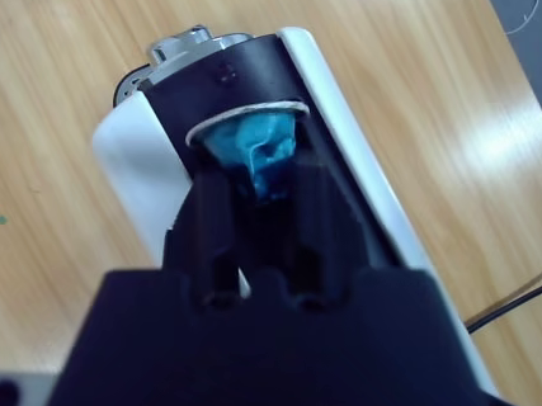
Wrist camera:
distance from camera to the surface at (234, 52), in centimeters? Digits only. 11.4
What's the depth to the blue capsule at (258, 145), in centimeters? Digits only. 10.4
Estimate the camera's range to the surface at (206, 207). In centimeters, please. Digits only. 8.6
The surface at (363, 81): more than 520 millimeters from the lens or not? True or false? false
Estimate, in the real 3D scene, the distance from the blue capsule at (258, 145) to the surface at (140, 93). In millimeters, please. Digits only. 42
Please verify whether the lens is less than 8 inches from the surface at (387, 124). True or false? false
